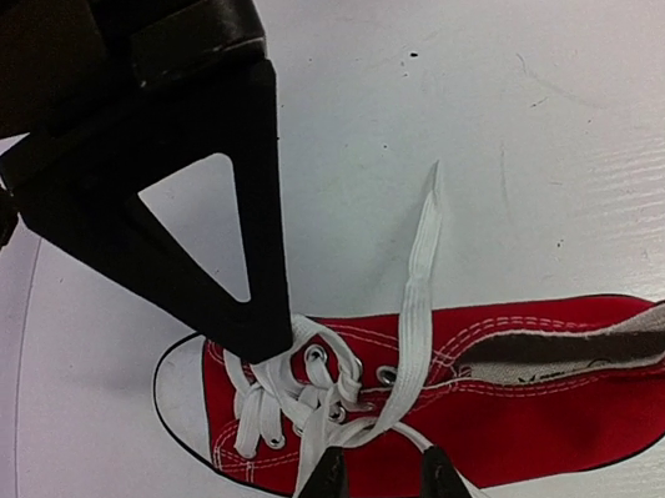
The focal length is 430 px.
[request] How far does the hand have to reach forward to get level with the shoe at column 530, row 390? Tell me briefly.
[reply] Roughly 3.5 centimeters ahead of the tips.
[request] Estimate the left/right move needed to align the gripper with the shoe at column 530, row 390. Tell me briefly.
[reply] From here, 4.7 centimeters to the right.
